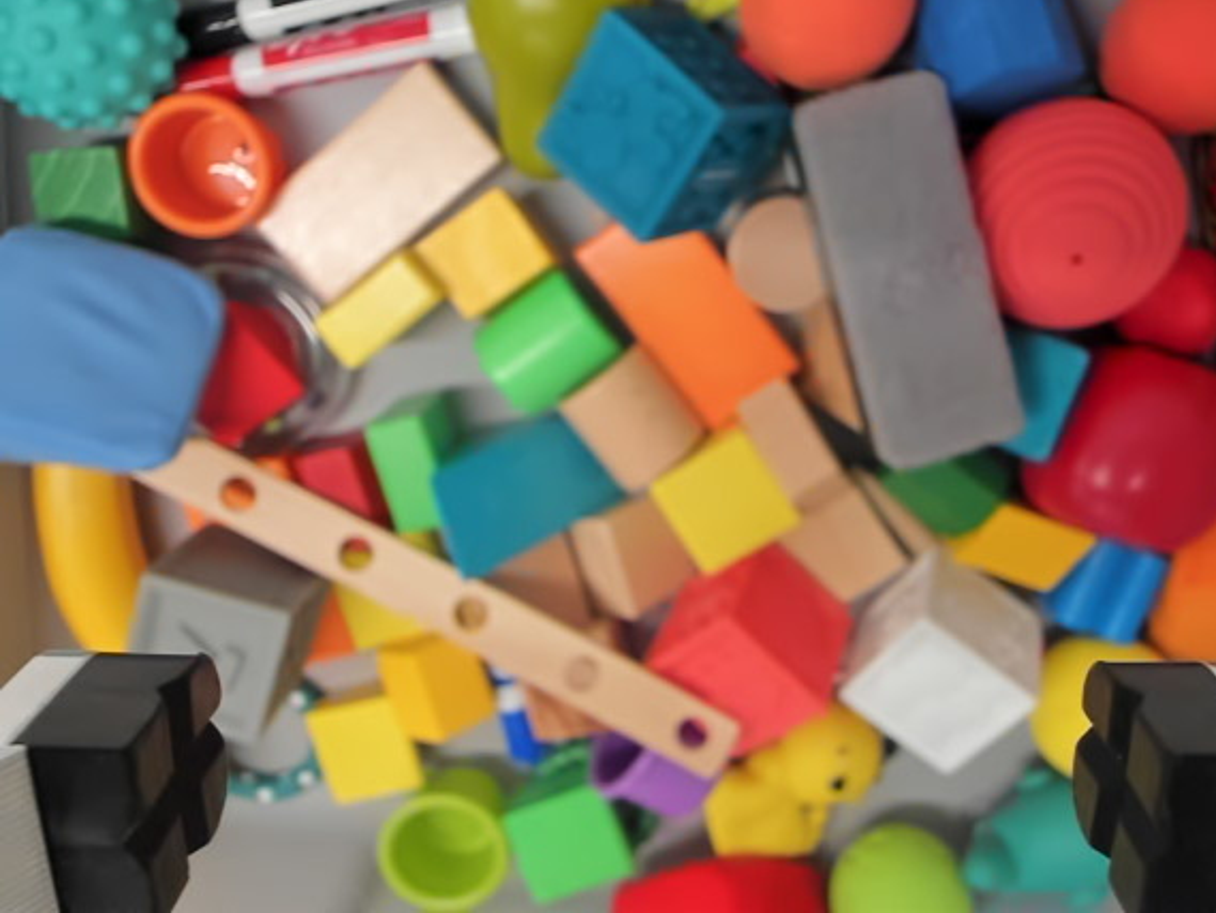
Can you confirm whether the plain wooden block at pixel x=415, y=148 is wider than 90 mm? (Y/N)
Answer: N
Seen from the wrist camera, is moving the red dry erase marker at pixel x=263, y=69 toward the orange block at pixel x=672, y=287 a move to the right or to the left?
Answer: right
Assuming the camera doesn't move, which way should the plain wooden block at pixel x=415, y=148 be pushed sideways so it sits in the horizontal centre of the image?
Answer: right
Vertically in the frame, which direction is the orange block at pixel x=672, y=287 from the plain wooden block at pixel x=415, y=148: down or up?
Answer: down
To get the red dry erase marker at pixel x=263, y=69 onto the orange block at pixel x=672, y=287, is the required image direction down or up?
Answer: down
